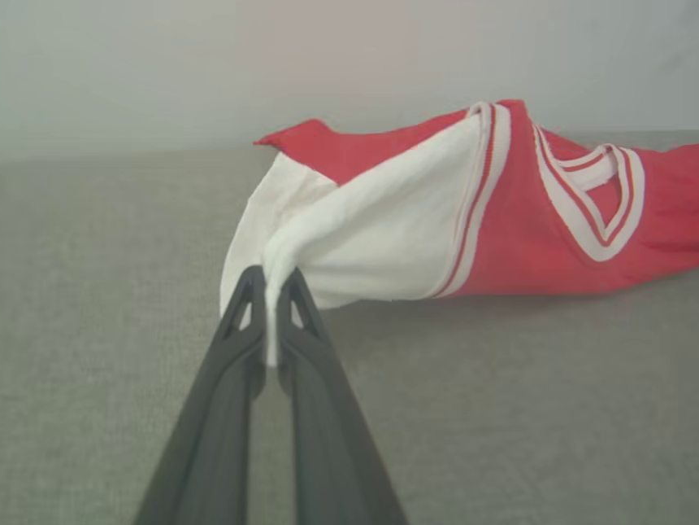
Which is the far one, pixel x=520, y=357 or pixel x=169, y=159? Pixel x=169, y=159.
Check: pixel x=95, y=178 nearer than 22 centimeters to camera? (Y/N) N.
Which lies at the greater depth: pixel x=421, y=107 or pixel x=447, y=426? Pixel x=421, y=107.
Relative to the camera, is pixel x=118, y=159 farther off than pixel x=124, y=479? (Y/N) Y.
Any idea how far pixel x=118, y=159 is from pixel x=520, y=357, in cm? Roughly 35.1 centimeters.
How distant is pixel x=124, y=479 from pixel x=169, y=159, in cm? Roughly 27.0 centimeters.
